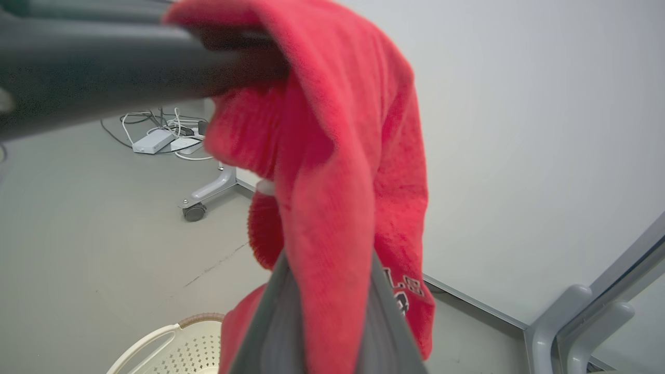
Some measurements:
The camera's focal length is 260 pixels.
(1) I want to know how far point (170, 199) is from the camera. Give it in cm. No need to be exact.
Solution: 84
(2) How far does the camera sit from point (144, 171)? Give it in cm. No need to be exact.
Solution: 95
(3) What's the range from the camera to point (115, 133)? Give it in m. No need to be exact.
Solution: 1.16
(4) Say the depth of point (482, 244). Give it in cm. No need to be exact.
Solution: 55
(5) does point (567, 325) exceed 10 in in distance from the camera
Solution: yes
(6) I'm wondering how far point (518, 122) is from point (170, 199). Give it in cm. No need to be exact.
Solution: 97
